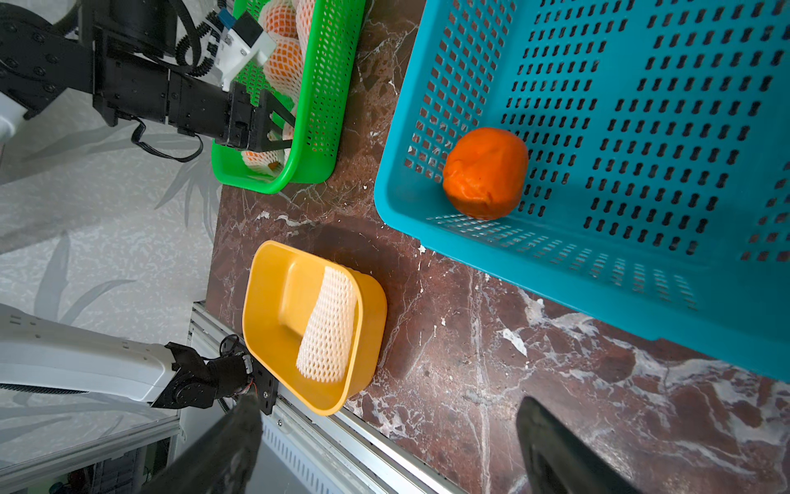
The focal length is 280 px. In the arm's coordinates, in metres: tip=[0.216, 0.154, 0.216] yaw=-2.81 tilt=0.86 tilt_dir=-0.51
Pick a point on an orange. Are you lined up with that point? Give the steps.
Orange: at (486, 165)
Going straight down, the gripper lands at: (524, 333)
Error right in the picture ≈ -0.005 m
Error up in the picture ≈ 0.129 m
Picture right, in the arm's axes = (cos(yaw), sin(yaw)) = (cos(-2.81), sin(-2.81)) = (-0.946, -0.326)
Picture up, in the arm's axes = (-sin(yaw), cos(yaw)) = (0.326, -0.946)
Move = error right × picture right + error up × picture up = -0.005 × (-0.946, -0.326) + 0.129 × (0.326, -0.946) = (0.047, -0.120) m
Goal = tip + move = (0.216, 0.154) + (0.047, -0.120) = (0.263, 0.034) m
Distance to move = √(0.047² + (-0.120)²) = 0.129 m
Lined up (within 0.02 m)? 0.129 ≥ 0.02, so no
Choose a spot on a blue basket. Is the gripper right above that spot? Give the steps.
Blue basket: at (640, 95)
Going straight down, the gripper lands at: (524, 333)
Error right in the picture ≈ 0.096 m
Error up in the picture ≈ 0.180 m
Picture right, in the arm's axes = (cos(yaw), sin(yaw)) = (cos(-2.81), sin(-2.81)) = (-0.946, -0.326)
Picture up, in the arm's axes = (-sin(yaw), cos(yaw)) = (0.326, -0.946)
Move = error right × picture right + error up × picture up = 0.096 × (-0.946, -0.326) + 0.180 × (0.326, -0.946) = (-0.032, -0.202) m
Goal = tip + move = (0.216, 0.154) + (-0.032, -0.202) = (0.184, -0.048) m
Distance to move = √((-0.032)² + (-0.202)²) = 0.205 m
Lined up (within 0.02 m)? 0.205 ≥ 0.02, so no
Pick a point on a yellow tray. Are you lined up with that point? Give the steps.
Yellow tray: at (286, 271)
Going straight down, the gripper lands at: (524, 333)
Error right in the picture ≈ -0.358 m
Error up in the picture ≈ 0.063 m
Picture right, in the arm's axes = (cos(yaw), sin(yaw)) = (cos(-2.81), sin(-2.81)) = (-0.946, -0.326)
Picture up, in the arm's axes = (-sin(yaw), cos(yaw)) = (0.326, -0.946)
Move = error right × picture right + error up × picture up = -0.358 × (-0.946, -0.326) + 0.063 × (0.326, -0.946) = (0.359, 0.057) m
Goal = tip + move = (0.216, 0.154) + (0.359, 0.057) = (0.575, 0.211) m
Distance to move = √(0.359² + 0.057²) = 0.363 m
Lined up (within 0.02 m)? 0.363 ≥ 0.02, so no
